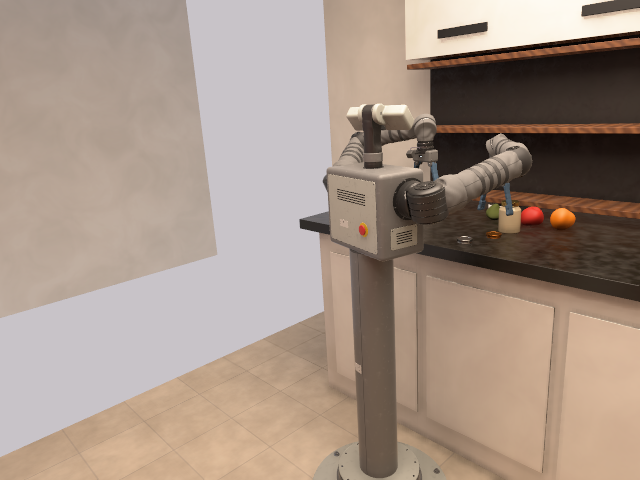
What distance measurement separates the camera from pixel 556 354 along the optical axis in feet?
5.625

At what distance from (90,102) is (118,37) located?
62.0cm

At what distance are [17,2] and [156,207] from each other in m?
1.926

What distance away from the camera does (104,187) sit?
435.6 centimetres

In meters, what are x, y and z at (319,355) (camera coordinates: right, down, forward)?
(-0.003, 0.719, 3.065)

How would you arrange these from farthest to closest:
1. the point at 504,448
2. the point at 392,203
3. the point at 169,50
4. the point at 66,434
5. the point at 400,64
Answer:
1. the point at 169,50
2. the point at 400,64
3. the point at 66,434
4. the point at 504,448
5. the point at 392,203

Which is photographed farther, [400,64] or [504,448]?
[400,64]

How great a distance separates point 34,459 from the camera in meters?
2.295

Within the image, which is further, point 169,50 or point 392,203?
point 169,50

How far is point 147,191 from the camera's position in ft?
15.196

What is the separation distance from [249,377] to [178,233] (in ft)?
8.015

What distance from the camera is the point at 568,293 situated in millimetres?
1634

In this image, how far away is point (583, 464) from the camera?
1728mm

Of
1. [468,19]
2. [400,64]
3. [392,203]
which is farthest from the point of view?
[400,64]

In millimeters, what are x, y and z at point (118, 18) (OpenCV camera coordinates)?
(-1725, -1896, 4213)

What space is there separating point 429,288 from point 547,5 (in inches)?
49.73

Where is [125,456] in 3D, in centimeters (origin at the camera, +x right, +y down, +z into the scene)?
(-90.0, 100.1, 227.6)

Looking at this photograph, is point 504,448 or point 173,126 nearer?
point 504,448

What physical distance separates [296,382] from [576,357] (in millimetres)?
1562

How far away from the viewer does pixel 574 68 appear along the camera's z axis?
7.035 feet

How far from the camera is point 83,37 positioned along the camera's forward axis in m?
4.050

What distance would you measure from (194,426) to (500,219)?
5.776 ft

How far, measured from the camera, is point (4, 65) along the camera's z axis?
3711 millimetres
